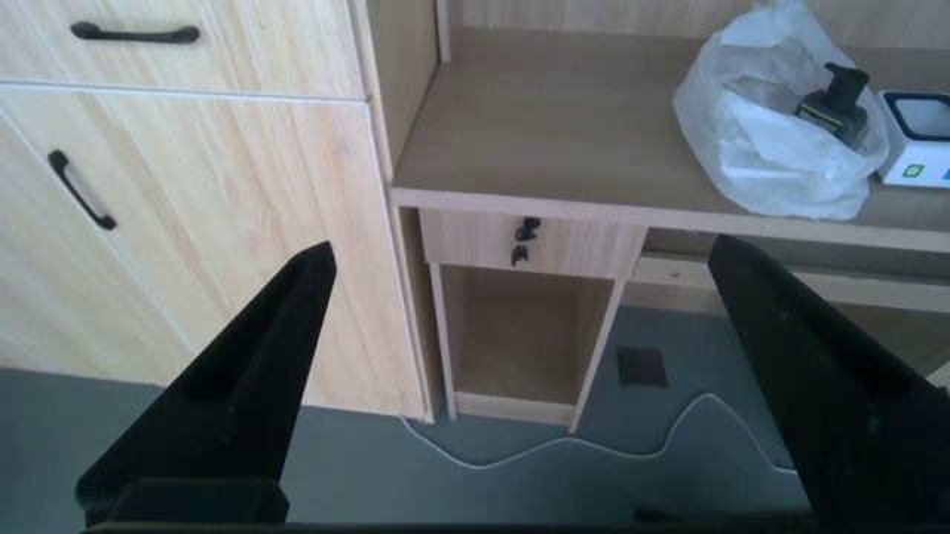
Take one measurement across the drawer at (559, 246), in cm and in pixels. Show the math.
Actual span ≈ 28.0 cm
Endpoints: (423, 236), (635, 252)
Span in the image = √((635 − 423)² + (252 − 236)²) = 213 px
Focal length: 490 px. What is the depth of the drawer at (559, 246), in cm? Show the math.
Distance from the camera = focal length × actual span / span in the image = 490 × 28.0 / 213 = 64.4 cm
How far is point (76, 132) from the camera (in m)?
0.563
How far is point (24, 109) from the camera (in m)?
0.546
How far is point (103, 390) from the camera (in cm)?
112.2
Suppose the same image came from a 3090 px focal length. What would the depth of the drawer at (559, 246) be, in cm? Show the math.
Distance from the camera = focal length × actual span / span in the image = 3090 × 28.0 / 213 = 406.2 cm
